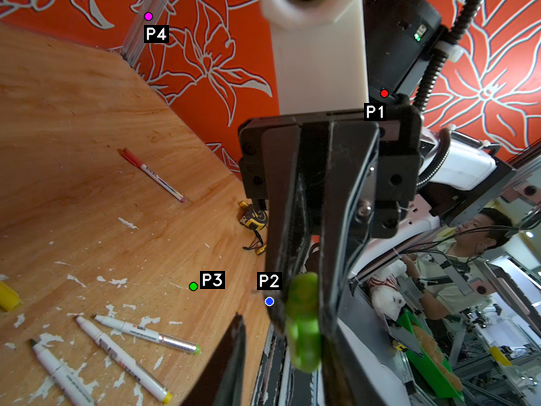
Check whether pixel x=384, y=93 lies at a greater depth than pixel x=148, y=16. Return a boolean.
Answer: false
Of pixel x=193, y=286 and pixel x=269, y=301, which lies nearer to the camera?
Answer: pixel x=269, y=301
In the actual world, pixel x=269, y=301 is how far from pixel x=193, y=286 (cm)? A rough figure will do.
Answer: roughly 35 cm
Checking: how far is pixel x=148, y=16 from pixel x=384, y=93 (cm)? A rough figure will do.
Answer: roughly 79 cm
